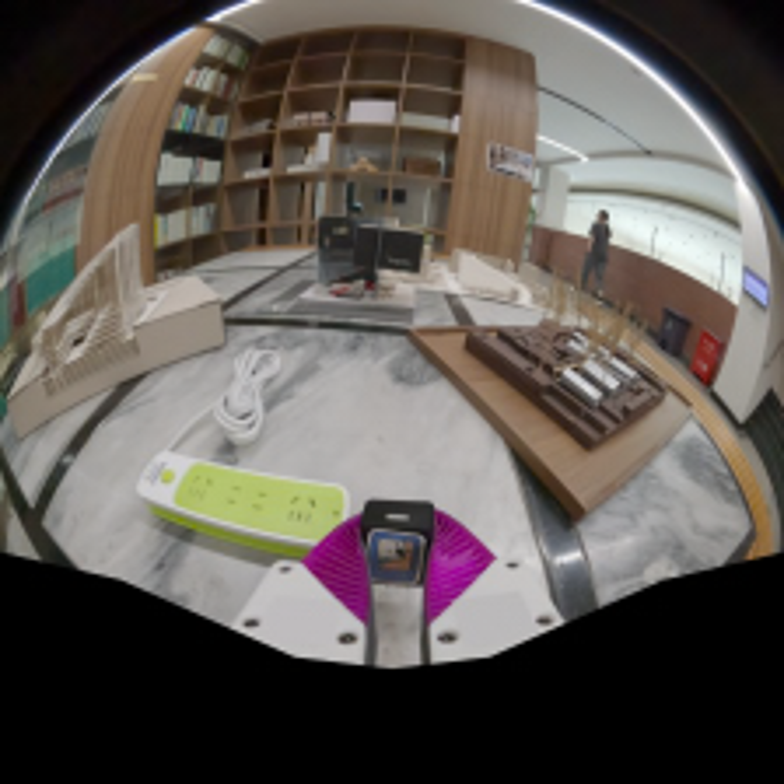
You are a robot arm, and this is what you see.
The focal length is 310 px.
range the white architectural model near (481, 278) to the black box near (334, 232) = 549mm.
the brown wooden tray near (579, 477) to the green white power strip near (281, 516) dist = 308mm.
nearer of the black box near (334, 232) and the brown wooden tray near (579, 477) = The brown wooden tray.
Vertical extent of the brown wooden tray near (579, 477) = 22mm.
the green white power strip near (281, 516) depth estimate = 205mm.
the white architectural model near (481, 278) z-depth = 1018mm.
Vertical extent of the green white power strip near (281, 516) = 30mm.
